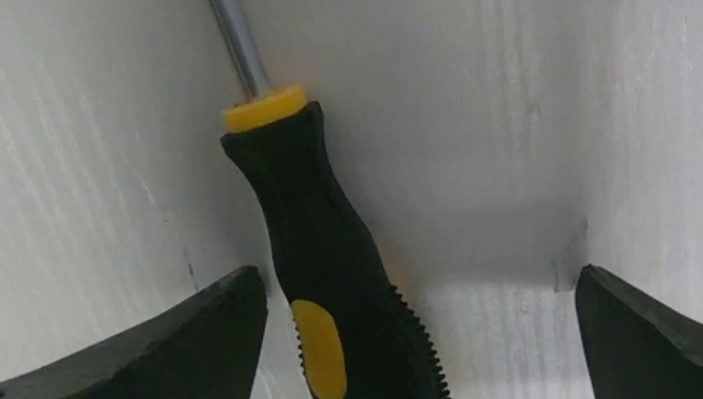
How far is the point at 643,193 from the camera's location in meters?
0.14

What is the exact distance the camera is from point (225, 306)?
0.12 metres

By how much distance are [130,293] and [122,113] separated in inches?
1.78

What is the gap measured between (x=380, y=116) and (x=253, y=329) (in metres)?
0.05

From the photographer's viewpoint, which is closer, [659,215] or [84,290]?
[659,215]

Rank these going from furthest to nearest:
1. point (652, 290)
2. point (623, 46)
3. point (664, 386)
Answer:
point (652, 290), point (623, 46), point (664, 386)

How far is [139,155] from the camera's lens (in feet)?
0.48

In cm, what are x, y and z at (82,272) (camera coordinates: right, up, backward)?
(-6.3, -1.7, -15.9)

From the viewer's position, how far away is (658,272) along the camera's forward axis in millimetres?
146

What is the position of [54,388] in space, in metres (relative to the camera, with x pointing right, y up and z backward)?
(-0.036, -0.023, -0.083)

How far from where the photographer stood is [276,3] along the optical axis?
130 millimetres

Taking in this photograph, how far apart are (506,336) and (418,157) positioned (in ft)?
0.17

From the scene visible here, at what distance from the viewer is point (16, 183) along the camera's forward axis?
5.95 inches

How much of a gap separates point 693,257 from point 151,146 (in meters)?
0.13

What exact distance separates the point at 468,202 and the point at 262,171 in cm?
4.7

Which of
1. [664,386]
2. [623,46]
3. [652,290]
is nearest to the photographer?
[664,386]

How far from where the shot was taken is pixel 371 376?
13.2cm

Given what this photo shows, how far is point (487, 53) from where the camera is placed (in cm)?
13.0

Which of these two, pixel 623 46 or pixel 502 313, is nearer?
pixel 623 46

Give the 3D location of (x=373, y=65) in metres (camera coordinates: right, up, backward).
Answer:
(0.005, 0.028, -0.133)

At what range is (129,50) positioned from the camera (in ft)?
0.45

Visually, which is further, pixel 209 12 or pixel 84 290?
pixel 84 290

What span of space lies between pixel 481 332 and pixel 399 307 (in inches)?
1.23
